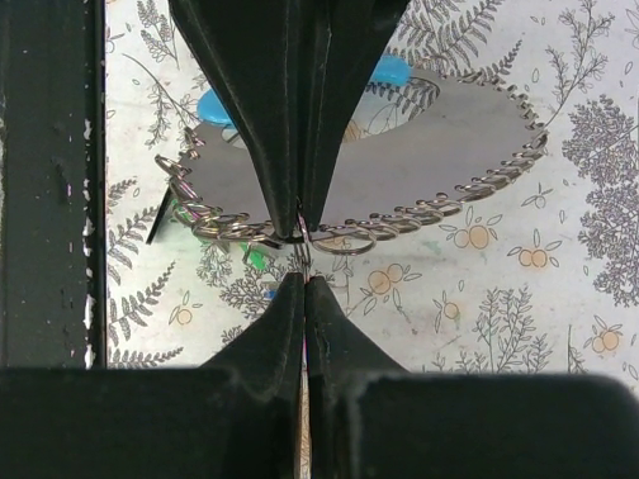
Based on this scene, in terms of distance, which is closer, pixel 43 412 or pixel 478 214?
pixel 43 412

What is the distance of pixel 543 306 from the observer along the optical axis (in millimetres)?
273

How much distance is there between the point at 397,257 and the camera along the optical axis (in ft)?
0.866

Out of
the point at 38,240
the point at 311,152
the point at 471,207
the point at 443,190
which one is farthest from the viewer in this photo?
the point at 471,207

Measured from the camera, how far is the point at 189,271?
9.83 inches

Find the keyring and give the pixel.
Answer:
[342, 247]

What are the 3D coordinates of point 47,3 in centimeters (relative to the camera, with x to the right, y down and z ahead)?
(-14.0, -12.2, 24.7)

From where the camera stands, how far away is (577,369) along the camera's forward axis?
0.897 ft

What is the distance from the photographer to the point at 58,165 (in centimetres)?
24.4

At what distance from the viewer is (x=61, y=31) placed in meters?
0.247

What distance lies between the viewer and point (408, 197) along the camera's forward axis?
0.593 feet

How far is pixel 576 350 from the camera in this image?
274mm

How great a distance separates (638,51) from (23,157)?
346mm

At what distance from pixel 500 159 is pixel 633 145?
0.139m

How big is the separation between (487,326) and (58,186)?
233 mm

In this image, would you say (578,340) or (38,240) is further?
(578,340)

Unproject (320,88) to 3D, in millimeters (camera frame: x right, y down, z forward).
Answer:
(0, -33, 108)

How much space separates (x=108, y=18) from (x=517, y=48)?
0.738 ft
